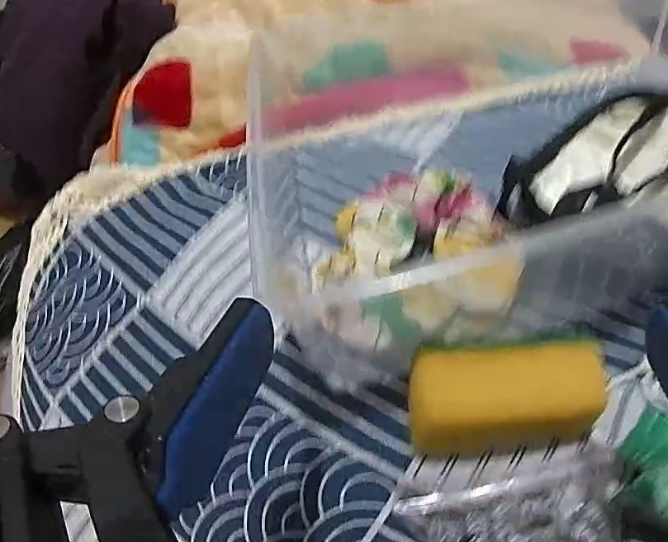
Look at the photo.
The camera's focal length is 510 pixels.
Which is nearer in depth, the dark purple garment at column 63, row 45 or point column 318, row 63?
Answer: point column 318, row 63
How far away does the blue wave-patterned bedspread at column 262, row 474 sit from the point where this was shot?
Answer: about 0.187 meters
Quick check: how far is the dark purple garment at column 63, row 45 from point column 114, row 427?
Answer: about 0.580 meters
Distance, the blue wave-patterned bedspread at column 262, row 474 to the yellow sponge at column 509, row 392?
Answer: about 0.099 meters
In three-dimensional space, how far apart are point column 318, row 63 and the crumpled floral cloth at column 410, row 219?
Answer: about 0.102 meters
Need depth of the crumpled floral cloth at column 410, row 219 from the camera.
Answer: about 0.214 meters
Find the distance between point column 471, row 324 and the camera.
Answer: about 0.172 meters
